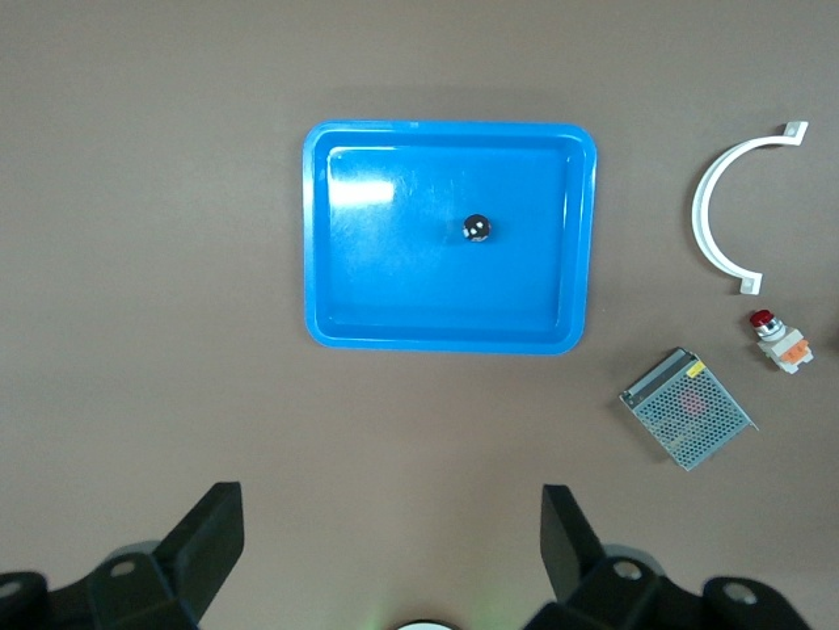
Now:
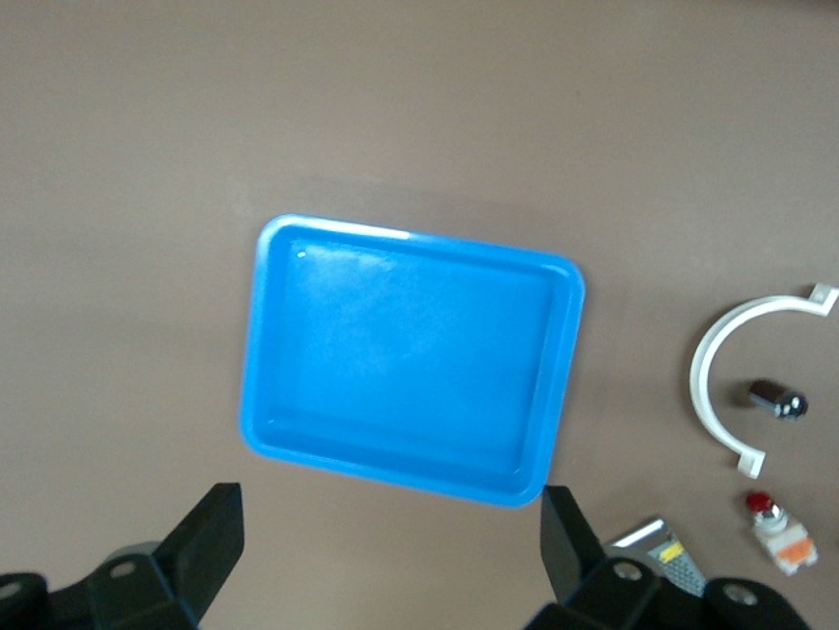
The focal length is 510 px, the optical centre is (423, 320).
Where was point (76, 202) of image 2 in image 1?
[122, 142]
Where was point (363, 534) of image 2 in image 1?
[427, 406]
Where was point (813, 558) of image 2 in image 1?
[809, 357]
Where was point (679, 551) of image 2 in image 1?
[701, 369]
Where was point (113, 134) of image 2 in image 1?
[148, 72]
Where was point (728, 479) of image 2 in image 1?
[733, 304]
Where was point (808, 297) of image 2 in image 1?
[782, 133]
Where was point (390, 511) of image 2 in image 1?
[448, 381]
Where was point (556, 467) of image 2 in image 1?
[590, 317]
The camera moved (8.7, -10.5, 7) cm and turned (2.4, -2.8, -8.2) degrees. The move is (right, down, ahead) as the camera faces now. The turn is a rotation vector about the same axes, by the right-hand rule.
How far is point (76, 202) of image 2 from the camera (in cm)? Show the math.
Match in image 1: (122, 142)
Lens distortion: small
With the camera's turn undone = (122, 142) rotated by (-2.4, 2.8, 8.2) degrees = (184, 132)
Disparity in x = 184 - 76 = 108 px
Pixels from centre = 184 - 423 = -239 px
Depth = (focal length * move right - pixels from centre * move ahead) / disparity = (510 * 8.7 - (-239) * 7) / 108 = (4437 - (-1673)) / 108 = 6110 / 108 = 56.6 cm
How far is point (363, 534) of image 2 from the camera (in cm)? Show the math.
Match in image 1: (427, 406)
Lens distortion: small
With the camera's turn undone = (427, 406) rotated by (-2.4, 2.8, 8.2) degrees = (438, 430)
Disparity in y = 430 - 534 = -104 px
Pixels from centre = 430 - 320 = 110 px
Depth = (focal length * move down - pixels from centre * move ahead) / disparity = (510 * (-10.5) - 110 * 7) / (-104) = (-5355 - 770) / (-104) = -6125 / (-104) = 58.9 cm
